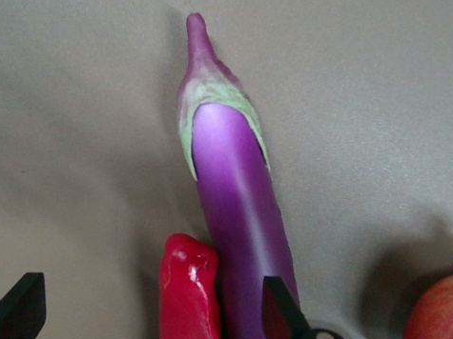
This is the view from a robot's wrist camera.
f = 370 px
Q: fingertip offset to the pepper @ 190,319 in gripper frame? -> right by 1.6 centimeters, then down by 1.2 centimeters, then forward by 0.2 centimeters
